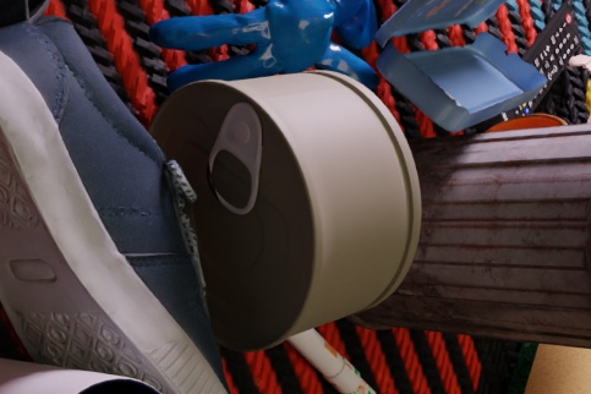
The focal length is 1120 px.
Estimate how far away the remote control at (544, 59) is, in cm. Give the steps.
Edges: (568, 4), (506, 128)
Real span across the view ≈ 10.1 cm
Span in pixels = √((568 − 506)² + (128 − 4)²) = 139 px
Depth = focal length × real span / span in pixels = 1120 × 10.1 / 139 = 81.4 cm
